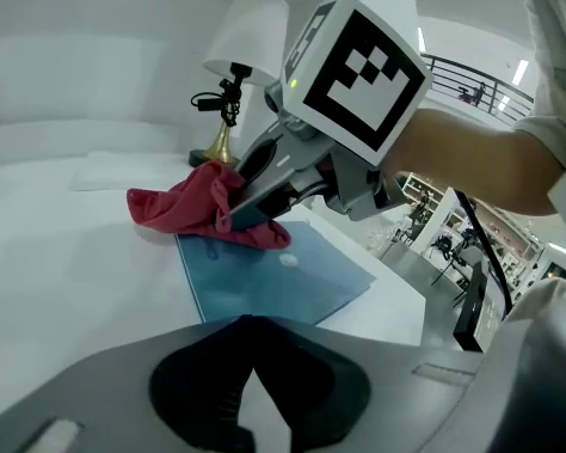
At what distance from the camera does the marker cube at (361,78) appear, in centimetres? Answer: 6.7 cm
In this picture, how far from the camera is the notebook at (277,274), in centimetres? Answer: 16.7 cm
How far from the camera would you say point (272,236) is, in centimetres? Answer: 18.3 cm
